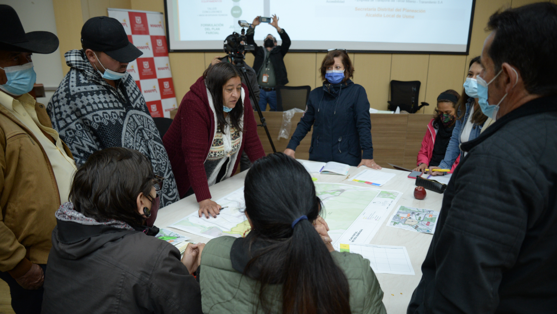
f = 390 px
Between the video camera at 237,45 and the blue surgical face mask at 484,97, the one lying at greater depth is the video camera.
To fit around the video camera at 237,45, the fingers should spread 0.2 m.
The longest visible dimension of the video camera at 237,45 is 0.3 m.
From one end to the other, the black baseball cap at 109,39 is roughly 0.3 m.
